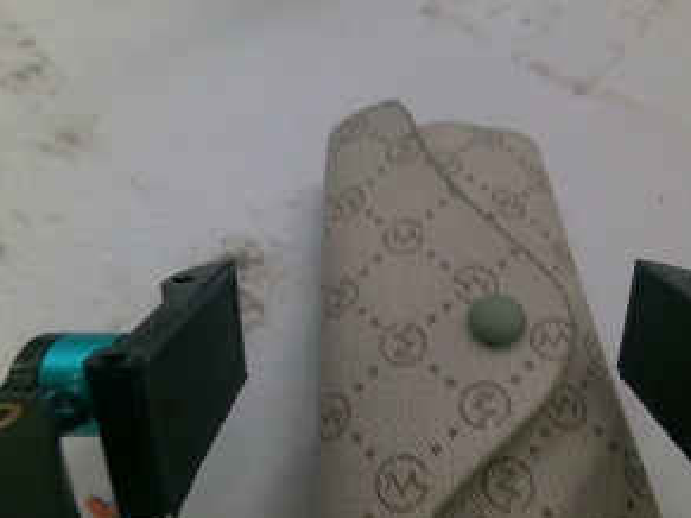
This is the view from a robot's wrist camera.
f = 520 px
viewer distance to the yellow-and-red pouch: not visible
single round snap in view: yep
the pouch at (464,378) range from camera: 3.5 inches
